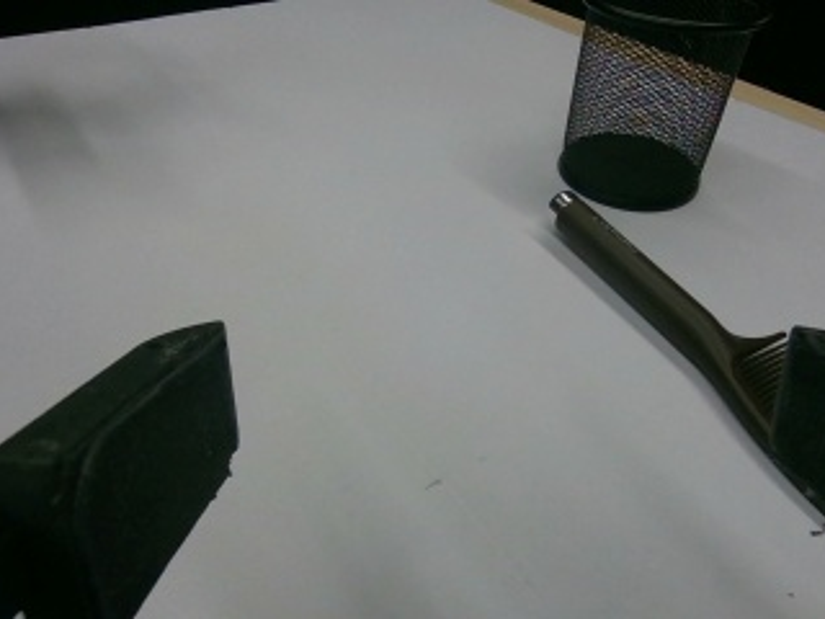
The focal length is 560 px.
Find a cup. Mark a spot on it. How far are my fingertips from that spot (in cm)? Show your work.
Where the fingertips would meet: pixel (499, 341), depth ≈ 11.2 cm
Cup: pixel (663, 45), depth ≈ 24.9 cm
Forward = object depth - fingertip depth = 24.9 - 11.2 = 13.7 cm
Right of the fingertips ≈ 8.4 cm
Down from the fingertips ≈ -12.4 cm
Straight-line distance = √(forward² + right² + down²) = √(13.7² + 8.4² + (-12.4)²) = 20.3 cm
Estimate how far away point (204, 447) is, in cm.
7.8
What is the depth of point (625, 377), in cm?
22.0
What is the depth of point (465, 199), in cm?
31.1
